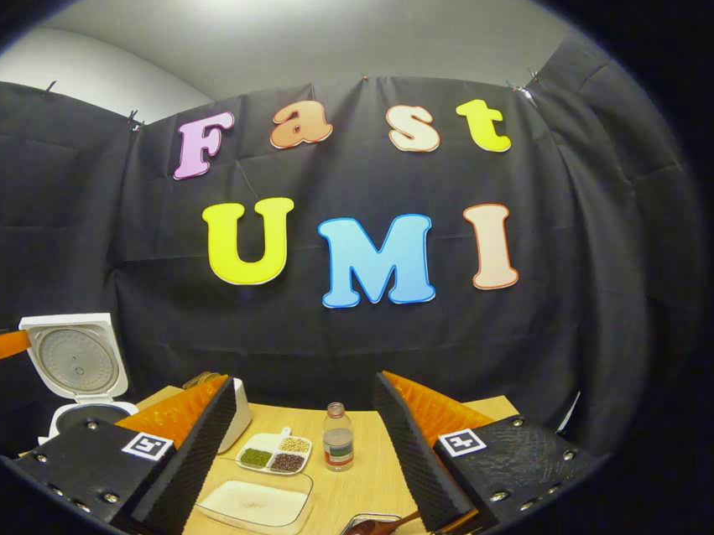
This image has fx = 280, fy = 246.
The distance from the camera to pixel (439, 401) is 11.3 cm.
The z-distance from the camera to the small bottle at (337, 448) is 41.4 cm.
The range from the camera to pixel (263, 204) is 86.4 cm.
Pixel (324, 106) is at a depth of 90.5 cm.
Seen from the camera, pixel (276, 413) lies at a depth of 67.8 cm.
The segment joining the small bottle at (337, 448) and pixel (458, 220) has a length of 80.0 cm.
The camera sees pixel (74, 270) at a depth of 60.5 cm.
Of pixel (393, 383) and pixel (458, 220), the camera is closer to pixel (393, 383).
